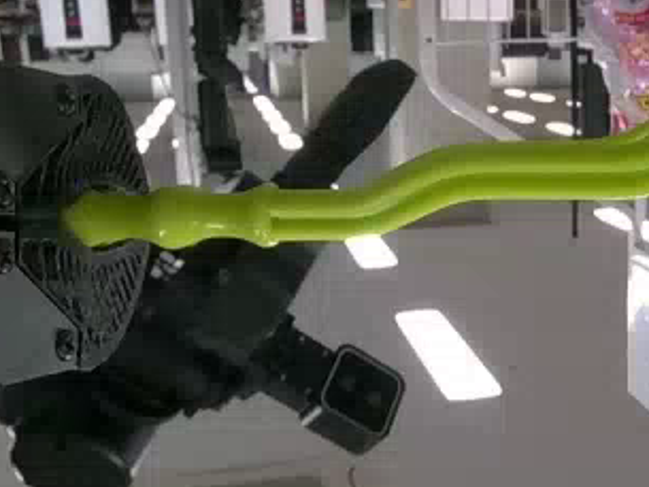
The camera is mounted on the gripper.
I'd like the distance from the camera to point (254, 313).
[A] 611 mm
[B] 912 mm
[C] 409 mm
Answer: C
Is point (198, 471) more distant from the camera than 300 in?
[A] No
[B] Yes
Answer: A
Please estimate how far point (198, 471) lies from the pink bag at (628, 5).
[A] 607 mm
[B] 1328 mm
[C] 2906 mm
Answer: C
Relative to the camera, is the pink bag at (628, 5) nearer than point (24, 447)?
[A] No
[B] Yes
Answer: A
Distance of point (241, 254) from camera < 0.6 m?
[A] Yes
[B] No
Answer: A
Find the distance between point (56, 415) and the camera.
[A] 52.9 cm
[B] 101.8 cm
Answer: A
